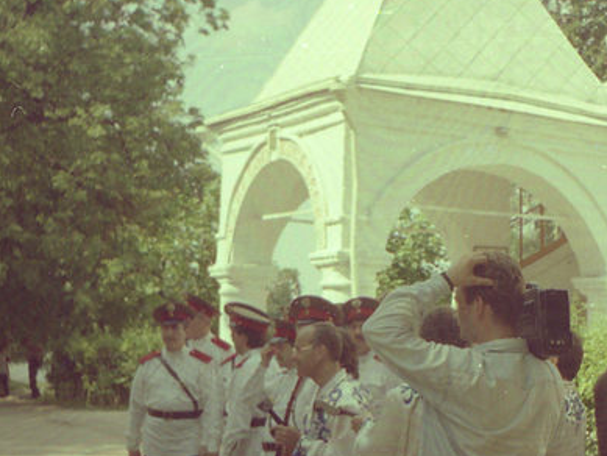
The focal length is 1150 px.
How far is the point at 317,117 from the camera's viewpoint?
14660 millimetres

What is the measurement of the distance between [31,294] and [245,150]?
7598mm

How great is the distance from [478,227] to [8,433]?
9065 millimetres

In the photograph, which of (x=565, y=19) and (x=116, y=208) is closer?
(x=565, y=19)

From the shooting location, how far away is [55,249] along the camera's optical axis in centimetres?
2070

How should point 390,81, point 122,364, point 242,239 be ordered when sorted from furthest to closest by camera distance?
point 122,364
point 242,239
point 390,81

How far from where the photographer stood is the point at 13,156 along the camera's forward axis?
14.8 meters

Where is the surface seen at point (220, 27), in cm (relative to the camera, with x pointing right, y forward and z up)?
(-75, 1127, 189)

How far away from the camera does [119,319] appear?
28.7 meters

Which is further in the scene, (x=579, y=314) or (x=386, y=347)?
(x=579, y=314)

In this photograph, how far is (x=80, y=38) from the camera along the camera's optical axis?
52.2 feet

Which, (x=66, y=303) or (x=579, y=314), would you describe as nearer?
(x=579, y=314)

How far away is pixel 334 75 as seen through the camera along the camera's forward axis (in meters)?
14.2

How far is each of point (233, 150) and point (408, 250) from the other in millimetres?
11019

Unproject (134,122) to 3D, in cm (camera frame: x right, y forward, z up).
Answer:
(-255, 1874, 163)

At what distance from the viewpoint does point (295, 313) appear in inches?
253

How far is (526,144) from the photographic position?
15.0m

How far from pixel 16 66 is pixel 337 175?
13.0 ft

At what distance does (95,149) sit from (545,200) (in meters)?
7.31

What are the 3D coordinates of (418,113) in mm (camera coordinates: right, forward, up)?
(1437, 14348, 1427)

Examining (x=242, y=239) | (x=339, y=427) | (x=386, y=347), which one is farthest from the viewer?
(x=242, y=239)

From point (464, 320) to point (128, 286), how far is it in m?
26.1

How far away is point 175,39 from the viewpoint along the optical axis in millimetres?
16323
